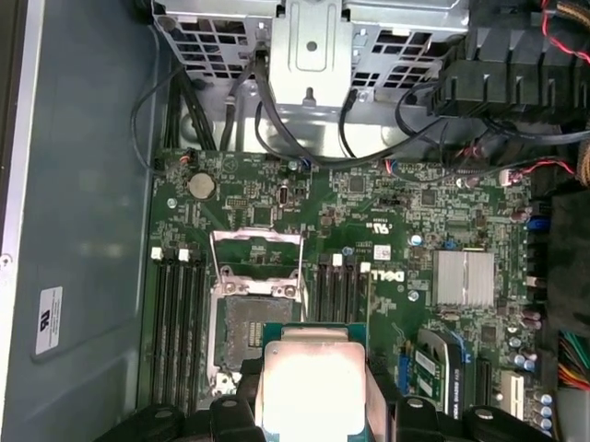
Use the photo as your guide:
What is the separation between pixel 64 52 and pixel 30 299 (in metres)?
0.11

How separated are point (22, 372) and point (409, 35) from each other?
274 mm

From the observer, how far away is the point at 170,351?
0.915ft

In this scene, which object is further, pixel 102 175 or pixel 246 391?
pixel 102 175

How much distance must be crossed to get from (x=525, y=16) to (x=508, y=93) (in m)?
0.04

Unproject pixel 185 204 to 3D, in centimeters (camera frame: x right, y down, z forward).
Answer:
(-8.5, -1.6, 29.0)

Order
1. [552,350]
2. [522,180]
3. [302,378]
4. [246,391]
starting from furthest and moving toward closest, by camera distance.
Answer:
1. [522,180]
2. [552,350]
3. [302,378]
4. [246,391]

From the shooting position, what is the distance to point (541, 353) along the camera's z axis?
27.6 cm

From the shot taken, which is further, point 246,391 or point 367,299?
point 367,299

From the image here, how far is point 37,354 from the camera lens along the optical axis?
0.551ft

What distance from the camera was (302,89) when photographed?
0.21 meters

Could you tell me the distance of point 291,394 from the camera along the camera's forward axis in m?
0.15

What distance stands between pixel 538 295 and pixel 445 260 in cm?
7.8

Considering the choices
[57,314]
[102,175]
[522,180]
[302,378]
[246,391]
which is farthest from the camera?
[522,180]

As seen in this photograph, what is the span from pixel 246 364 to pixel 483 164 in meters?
0.25

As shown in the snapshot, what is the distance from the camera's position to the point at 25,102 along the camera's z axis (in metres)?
0.14

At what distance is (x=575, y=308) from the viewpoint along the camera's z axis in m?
0.24

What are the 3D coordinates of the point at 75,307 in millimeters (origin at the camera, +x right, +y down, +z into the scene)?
(-118, 45, 196)

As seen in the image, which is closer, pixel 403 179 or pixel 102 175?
pixel 102 175

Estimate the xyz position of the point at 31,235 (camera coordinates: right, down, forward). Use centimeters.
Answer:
(-11.2, 0.4, 15.5)

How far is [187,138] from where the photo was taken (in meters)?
0.31

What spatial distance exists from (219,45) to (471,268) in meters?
0.25

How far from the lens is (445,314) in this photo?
0.939ft
